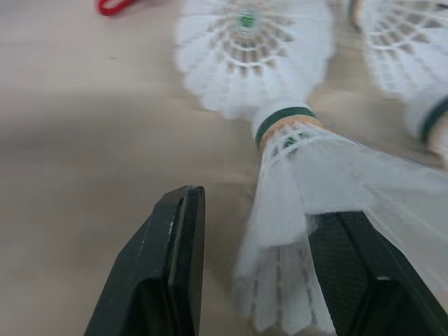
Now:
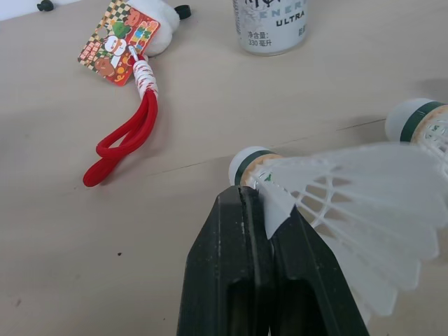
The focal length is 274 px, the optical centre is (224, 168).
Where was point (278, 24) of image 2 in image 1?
out of view
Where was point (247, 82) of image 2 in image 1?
out of view
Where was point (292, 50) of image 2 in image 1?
out of view
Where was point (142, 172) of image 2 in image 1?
[145, 16]
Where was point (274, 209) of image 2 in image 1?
moved
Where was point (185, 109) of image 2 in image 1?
out of view
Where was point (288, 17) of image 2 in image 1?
out of view
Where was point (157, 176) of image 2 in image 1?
[155, 19]
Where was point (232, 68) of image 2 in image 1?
out of view
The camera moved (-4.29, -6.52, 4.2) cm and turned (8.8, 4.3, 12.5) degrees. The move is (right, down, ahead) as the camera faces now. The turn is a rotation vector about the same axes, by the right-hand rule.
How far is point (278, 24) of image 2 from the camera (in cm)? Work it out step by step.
In image 1: out of view, so can't triangulate
Depth by eye ≈ 19.9 cm
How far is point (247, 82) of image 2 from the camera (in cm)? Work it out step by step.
In image 1: out of view, so can't triangulate
Depth by eye ≈ 20.6 cm
